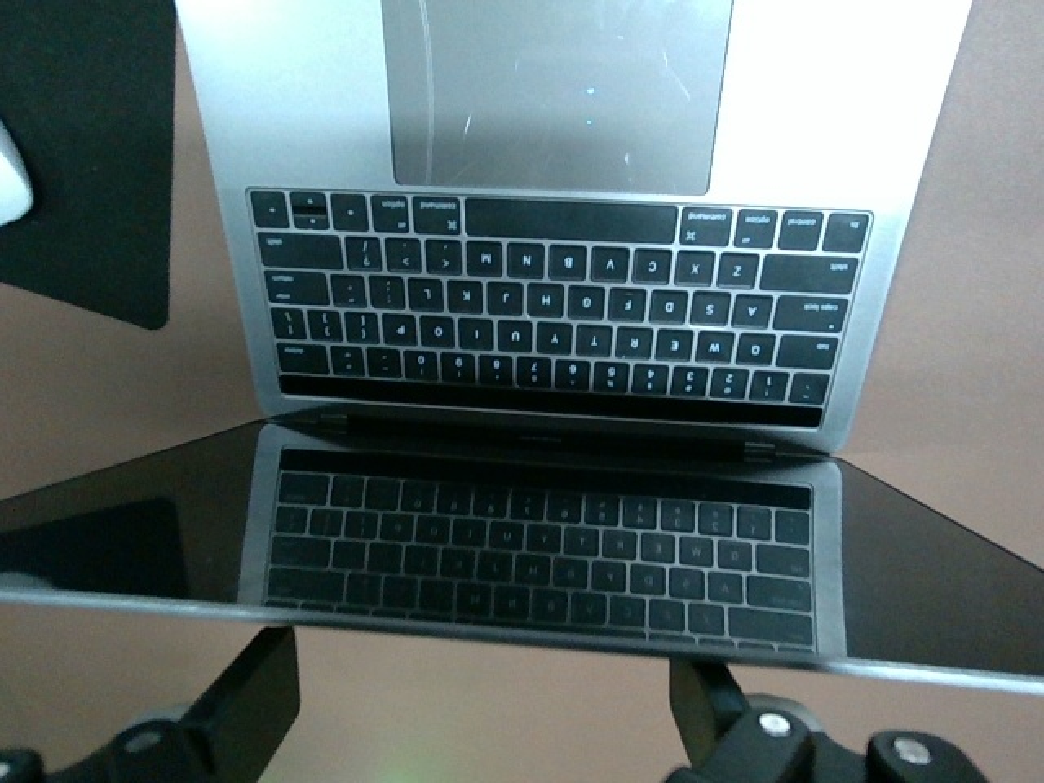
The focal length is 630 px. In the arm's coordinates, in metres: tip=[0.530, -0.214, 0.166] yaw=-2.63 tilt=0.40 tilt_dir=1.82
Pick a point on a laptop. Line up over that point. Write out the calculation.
Laptop: at (914, 147)
Spot straight below the gripper: (504, 551)
Offset right in the picture ≈ 0.149 m
Offset up in the picture ≈ 0.102 m
Picture right, in the arm's axes = (cos(yaw), sin(yaw)) = (cos(-2.63), sin(-2.63)) = (-0.872, -0.490)
Picture up, in the arm's axes = (-sin(yaw), cos(yaw)) = (0.490, -0.872)
Move = offset right × picture right + offset up × picture up = 0.149 × (-0.872, -0.490) + 0.102 × (0.490, -0.872) = (-0.080, -0.162) m
New position = tip + move = (0.530, -0.214) + (-0.080, -0.162) = (0.450, -0.376) m
Distance to move = √((-0.080)² + (-0.162)²) = 0.181 m
Lined up before the move (within 0.02 m)? 0.181 ≥ 0.02, so no
